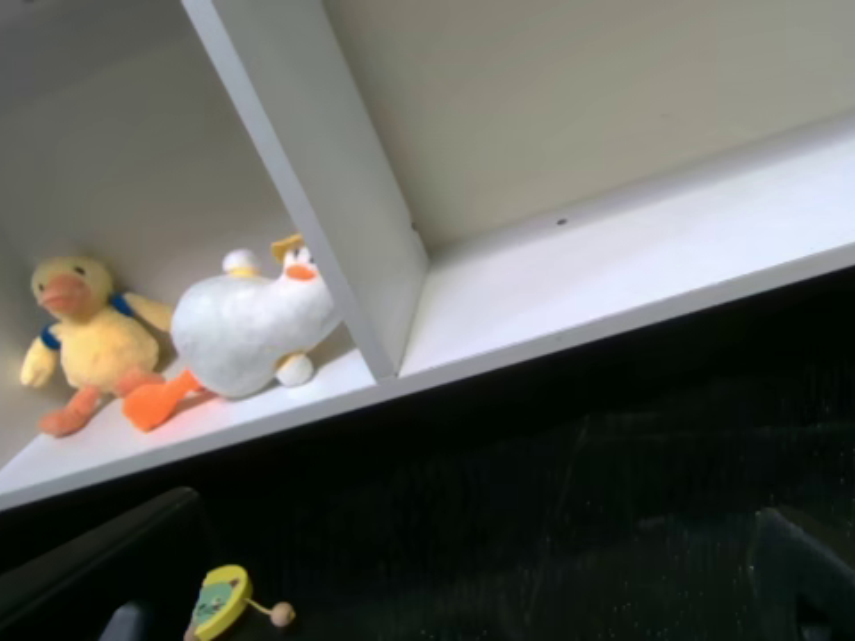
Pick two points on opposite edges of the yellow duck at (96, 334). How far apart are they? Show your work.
True span: about 11.7 cm
Edge pixels: (85, 423), (105, 267)
Span in the image = sqrt((105 - 85)^2 + (423 - 267)^2) = 157 px
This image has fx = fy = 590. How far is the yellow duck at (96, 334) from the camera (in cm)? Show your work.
Depth = focal length * true span / span in the image = 590 * 11.7 / 157 = 44.0 cm
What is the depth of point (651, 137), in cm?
45.4
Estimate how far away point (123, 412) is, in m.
0.379
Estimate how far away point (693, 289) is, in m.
0.290
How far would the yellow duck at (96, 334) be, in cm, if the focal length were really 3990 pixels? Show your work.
Depth = focal length * true span / span in the image = 3990 * 11.7 / 157 = 297.3 cm
